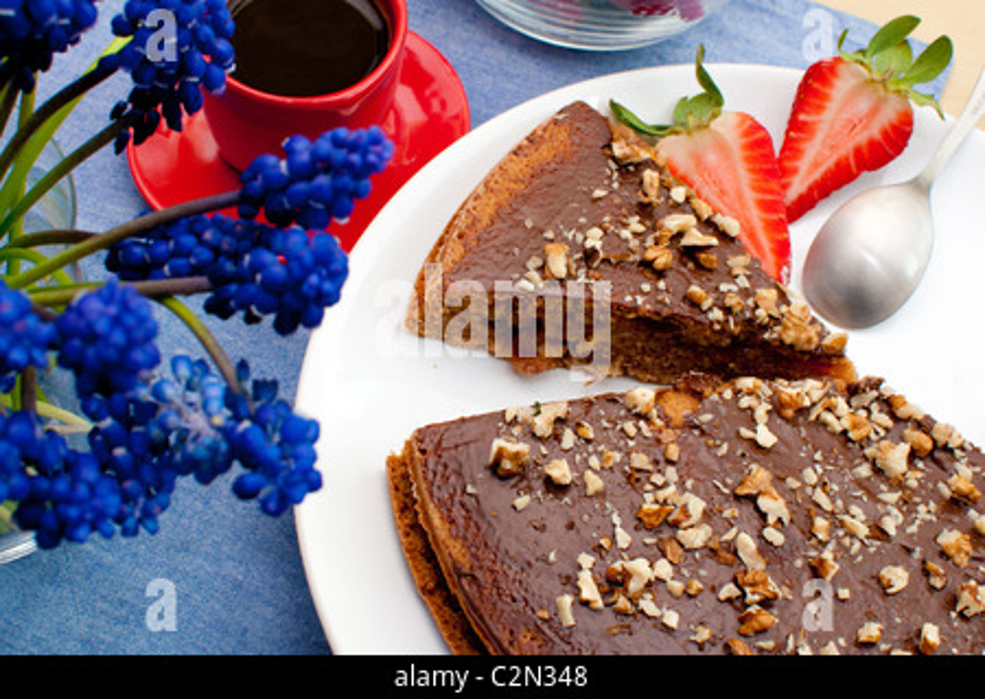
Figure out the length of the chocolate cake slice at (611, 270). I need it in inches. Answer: ~4.5 inches.
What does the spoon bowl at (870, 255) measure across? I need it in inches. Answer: ~1.2 inches.
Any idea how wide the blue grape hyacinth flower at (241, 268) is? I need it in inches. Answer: ~0.7 inches.
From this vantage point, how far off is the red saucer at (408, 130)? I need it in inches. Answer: ~17.9 inches.
